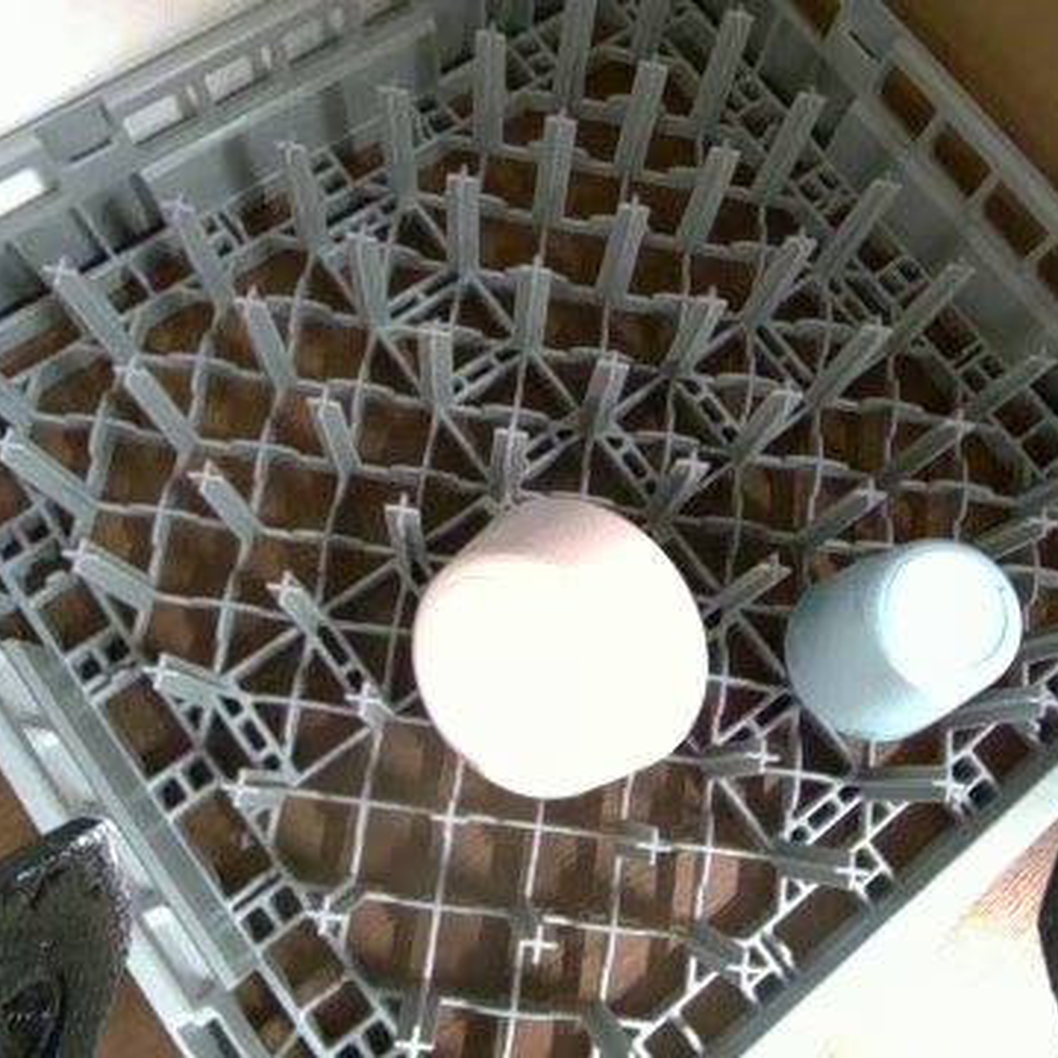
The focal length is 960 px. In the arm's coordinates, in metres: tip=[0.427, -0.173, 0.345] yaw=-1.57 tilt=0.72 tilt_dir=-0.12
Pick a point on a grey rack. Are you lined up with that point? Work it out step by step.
Grey rack: pixel (424, 263)
Going straight down, the gripper lands at: (490, 820)
Offset right in the picture: about -0.041 m
Offset up in the picture: about 0.272 m
Picture right, in the arm's axes = (cos(yaw), sin(yaw)) = (cos(-1.57), sin(-1.57)) = (0.001, -1.000)
Picture up, in the arm's axes = (-sin(yaw), cos(yaw)) = (1.000, 0.001)
Move = offset right * picture right + offset up * picture up = -0.041 * (0.001, -1.000) + 0.272 * (1.000, 0.001) = (0.272, 0.041) m
Target = tip + move = (0.427, -0.173) + (0.272, 0.041) = (0.699, -0.132) m
Distance to move = sqrt(0.272^2 + 0.041^2) = 0.275 m
Lined up (within 0.02 m)? 0.275 >= 0.02, so no
